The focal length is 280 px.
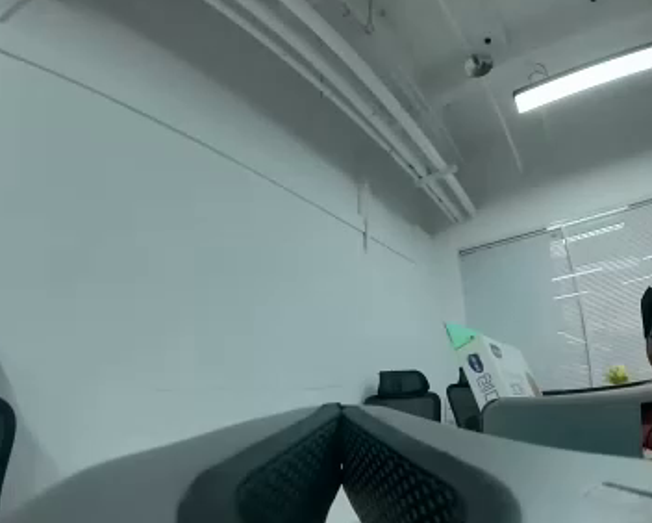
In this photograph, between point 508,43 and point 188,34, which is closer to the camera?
point 188,34

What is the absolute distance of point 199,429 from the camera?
939 millimetres

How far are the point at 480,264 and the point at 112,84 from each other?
3341mm

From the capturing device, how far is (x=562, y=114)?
98.18 inches

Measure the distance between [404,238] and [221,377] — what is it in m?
2.193

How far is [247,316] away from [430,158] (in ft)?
6.214

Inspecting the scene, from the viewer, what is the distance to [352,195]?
220.7 cm

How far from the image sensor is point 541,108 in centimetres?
251.9

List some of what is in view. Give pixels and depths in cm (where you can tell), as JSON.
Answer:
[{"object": "plain white wall", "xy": [123, 212], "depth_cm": 94.1}, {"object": "glass partition", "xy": [602, 293]}]

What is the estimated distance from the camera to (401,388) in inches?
66.40

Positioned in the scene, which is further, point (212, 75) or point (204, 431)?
point (212, 75)

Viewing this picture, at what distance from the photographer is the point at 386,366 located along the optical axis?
6.410 ft

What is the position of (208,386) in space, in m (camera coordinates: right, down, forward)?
(-0.477, 0.499, 1.025)

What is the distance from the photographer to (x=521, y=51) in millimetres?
1874

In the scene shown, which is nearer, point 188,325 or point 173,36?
point 188,325

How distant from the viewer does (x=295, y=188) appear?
5.578 feet

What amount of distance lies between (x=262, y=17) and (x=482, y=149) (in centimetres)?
306.7

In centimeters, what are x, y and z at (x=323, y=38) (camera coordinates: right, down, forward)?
(-3.0, -122.1, 130.2)
